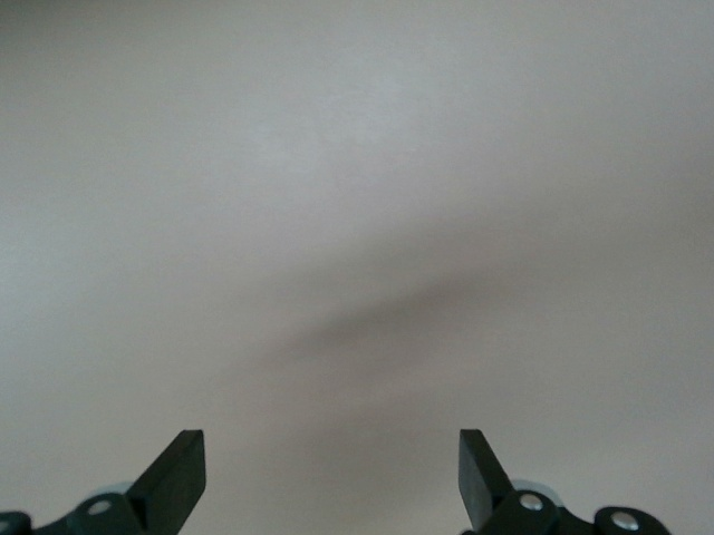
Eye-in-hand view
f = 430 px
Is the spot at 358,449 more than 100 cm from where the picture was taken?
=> No
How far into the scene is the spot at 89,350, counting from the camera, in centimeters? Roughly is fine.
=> Approx. 50 cm
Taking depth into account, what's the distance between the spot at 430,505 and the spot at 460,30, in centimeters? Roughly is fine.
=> Approx. 55 cm
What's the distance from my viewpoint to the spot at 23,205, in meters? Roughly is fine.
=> Approx. 0.47 m
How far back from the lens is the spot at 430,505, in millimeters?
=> Approx. 544 mm
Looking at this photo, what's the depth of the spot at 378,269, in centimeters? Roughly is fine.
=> Approx. 48 cm
